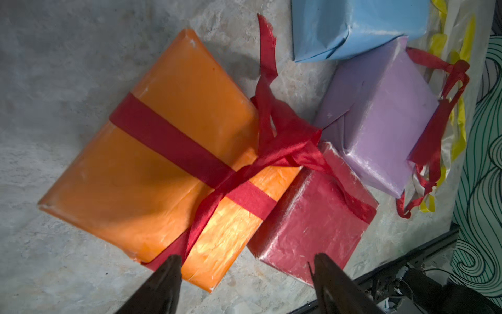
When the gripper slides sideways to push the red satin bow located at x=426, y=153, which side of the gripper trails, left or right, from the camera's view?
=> left
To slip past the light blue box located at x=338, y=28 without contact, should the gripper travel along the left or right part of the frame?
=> left
